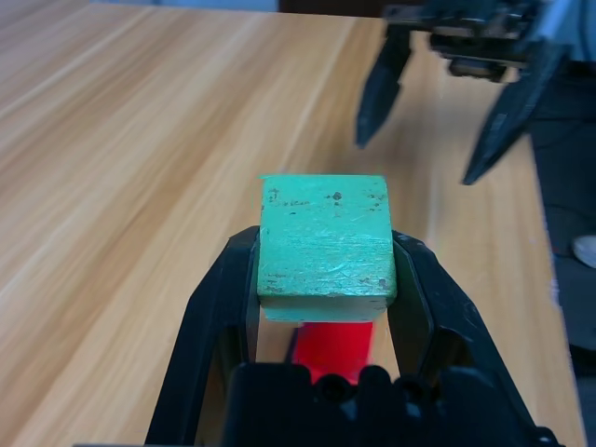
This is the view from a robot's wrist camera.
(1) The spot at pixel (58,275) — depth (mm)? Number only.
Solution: 291
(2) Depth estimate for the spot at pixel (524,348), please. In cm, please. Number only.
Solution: 23.0
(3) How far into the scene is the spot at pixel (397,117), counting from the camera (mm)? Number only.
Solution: 411
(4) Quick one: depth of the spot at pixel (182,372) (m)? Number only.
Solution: 0.067
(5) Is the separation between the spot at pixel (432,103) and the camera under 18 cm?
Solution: No.
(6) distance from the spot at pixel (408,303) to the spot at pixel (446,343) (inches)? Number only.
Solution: 0.6
